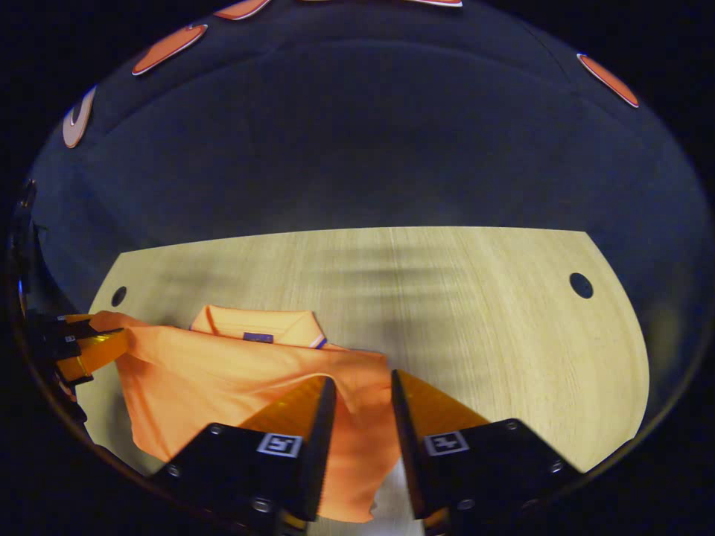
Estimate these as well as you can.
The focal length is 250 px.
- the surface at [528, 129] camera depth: 177 millimeters
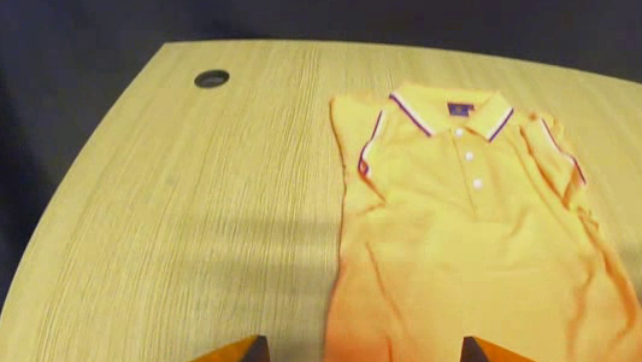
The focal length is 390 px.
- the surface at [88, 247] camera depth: 359 millimeters
